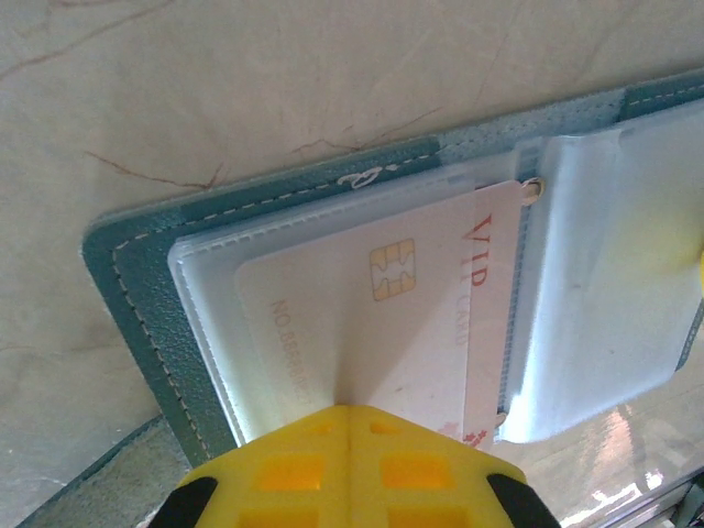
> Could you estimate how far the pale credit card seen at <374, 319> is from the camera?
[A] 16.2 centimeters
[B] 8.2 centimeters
[B]
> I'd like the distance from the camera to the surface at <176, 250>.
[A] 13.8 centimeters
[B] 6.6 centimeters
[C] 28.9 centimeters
[B]
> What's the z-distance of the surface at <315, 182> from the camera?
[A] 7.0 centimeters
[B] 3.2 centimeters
[A]
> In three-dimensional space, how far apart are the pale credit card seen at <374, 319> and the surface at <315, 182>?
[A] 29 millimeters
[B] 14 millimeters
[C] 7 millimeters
[A]
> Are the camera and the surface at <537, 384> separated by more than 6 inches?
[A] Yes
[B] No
[B]
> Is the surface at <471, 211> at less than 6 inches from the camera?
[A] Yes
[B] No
[A]
